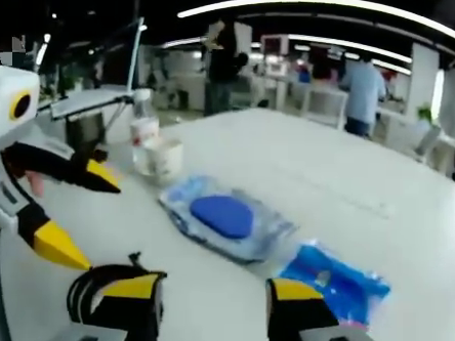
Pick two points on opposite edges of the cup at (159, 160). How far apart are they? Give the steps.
Physical size ≈ 6.4 cm
Opposite edges: (147, 163), (181, 156)
Size in pixels = √((181 − 147)² + (163 − 156)²) = 35 px
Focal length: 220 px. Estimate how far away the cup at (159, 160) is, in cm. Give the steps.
Distance from the camera = focal length × physical size ÷ size in pixels = 220 × 6.4 ÷ 35 = 40.2 cm
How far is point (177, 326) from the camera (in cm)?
18.5
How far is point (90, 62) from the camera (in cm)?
375.5
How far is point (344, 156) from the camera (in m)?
0.572
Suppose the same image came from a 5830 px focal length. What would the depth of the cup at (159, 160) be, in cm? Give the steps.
Distance from the camera = focal length × physical size ÷ size in pixels = 5830 × 6.4 ÷ 35 = 1066.1 cm
